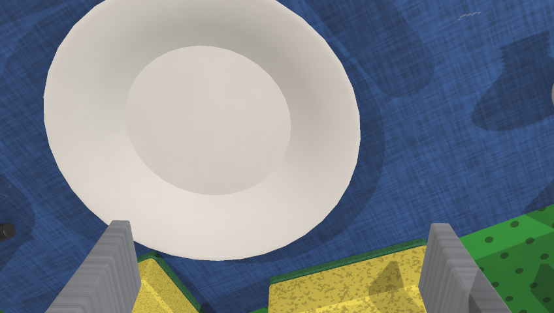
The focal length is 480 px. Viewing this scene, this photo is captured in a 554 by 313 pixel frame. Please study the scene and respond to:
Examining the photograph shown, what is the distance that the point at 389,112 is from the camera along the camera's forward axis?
258mm

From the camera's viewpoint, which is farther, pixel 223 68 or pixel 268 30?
pixel 223 68

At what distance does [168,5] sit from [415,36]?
120 millimetres

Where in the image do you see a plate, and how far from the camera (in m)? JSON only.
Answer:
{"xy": [202, 123], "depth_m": 0.260}

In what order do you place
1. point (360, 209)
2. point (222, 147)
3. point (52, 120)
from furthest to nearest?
1. point (360, 209)
2. point (222, 147)
3. point (52, 120)

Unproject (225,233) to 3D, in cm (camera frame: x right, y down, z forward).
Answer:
(-3.1, 4.6, 28.3)

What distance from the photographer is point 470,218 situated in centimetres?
29.2

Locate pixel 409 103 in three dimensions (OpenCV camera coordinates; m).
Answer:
(0.071, -0.029, 0.255)

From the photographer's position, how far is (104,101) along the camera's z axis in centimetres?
24.9

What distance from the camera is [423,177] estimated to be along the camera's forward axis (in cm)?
27.8

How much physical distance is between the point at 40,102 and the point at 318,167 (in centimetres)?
15.6

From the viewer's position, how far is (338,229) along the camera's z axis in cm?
29.9

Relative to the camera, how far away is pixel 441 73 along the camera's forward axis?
9.69 inches

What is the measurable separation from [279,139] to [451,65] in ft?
0.319

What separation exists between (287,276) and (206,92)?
137mm

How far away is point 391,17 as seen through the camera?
233 mm

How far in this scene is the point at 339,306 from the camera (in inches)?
10.98

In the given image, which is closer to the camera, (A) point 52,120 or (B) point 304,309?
(A) point 52,120
